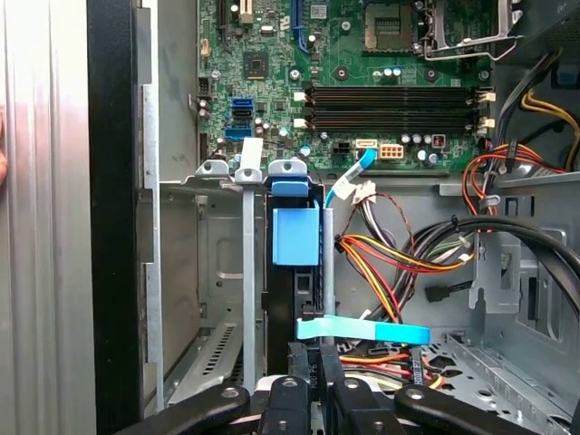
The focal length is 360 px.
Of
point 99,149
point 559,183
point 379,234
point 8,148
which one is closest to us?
point 99,149

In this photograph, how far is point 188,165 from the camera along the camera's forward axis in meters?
0.280

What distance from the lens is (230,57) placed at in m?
0.299

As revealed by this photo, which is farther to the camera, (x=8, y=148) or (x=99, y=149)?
(x=8, y=148)

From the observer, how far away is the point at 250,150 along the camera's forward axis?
243 mm

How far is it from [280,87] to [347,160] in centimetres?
8.3

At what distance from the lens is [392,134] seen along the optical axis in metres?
0.298

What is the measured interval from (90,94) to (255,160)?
11.2 centimetres

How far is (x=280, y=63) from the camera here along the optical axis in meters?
0.300

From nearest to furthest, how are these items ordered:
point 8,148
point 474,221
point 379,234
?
point 474,221 < point 379,234 < point 8,148

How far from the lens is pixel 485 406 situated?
0.698 ft

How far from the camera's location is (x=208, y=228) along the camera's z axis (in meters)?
0.320

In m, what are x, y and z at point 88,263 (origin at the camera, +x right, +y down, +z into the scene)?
(-0.185, 0.038, 0.326)

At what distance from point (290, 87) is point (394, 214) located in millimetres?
141

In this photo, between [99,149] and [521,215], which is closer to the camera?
[99,149]

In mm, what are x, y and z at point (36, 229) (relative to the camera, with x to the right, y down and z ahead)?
(-232, 7, 325)

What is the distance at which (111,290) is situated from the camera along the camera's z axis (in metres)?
0.149

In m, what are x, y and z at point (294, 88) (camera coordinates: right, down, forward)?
(0.004, -0.112, 0.300)

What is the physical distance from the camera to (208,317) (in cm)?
32.1

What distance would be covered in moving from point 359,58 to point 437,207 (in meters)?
0.145

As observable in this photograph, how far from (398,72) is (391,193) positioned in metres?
0.101

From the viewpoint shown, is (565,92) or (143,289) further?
(565,92)

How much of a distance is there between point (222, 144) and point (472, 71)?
218 millimetres
